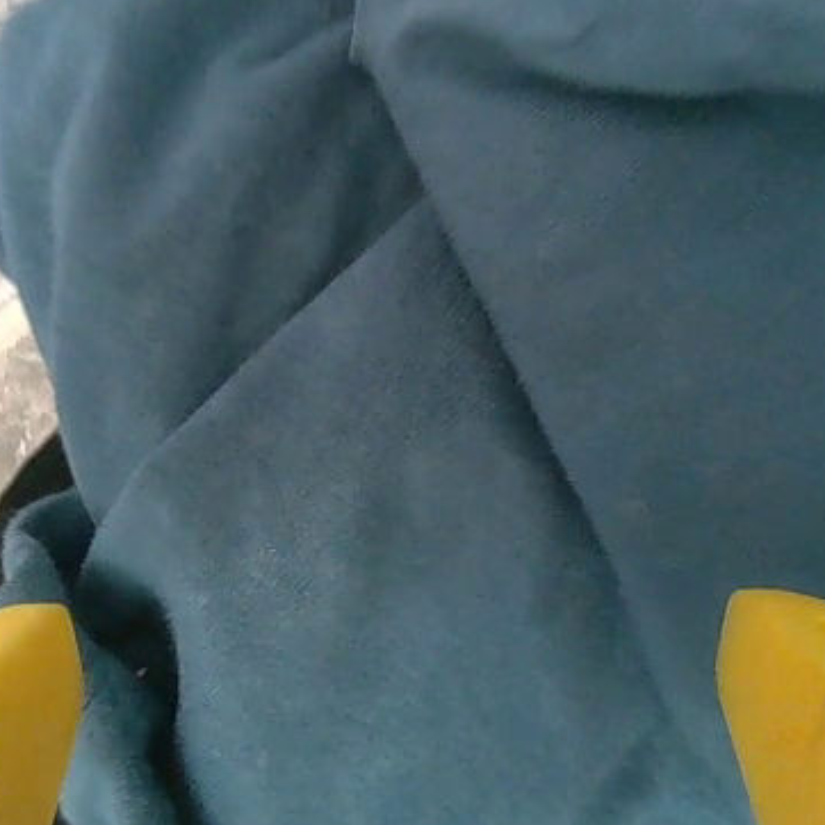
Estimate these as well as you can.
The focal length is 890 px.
Using the gripper's own axes, the move from the fingertips to the crumpled teal shirt at [568, 327] is 2.2 centimetres to the right, 2.1 centimetres up and 3.1 centimetres forward.
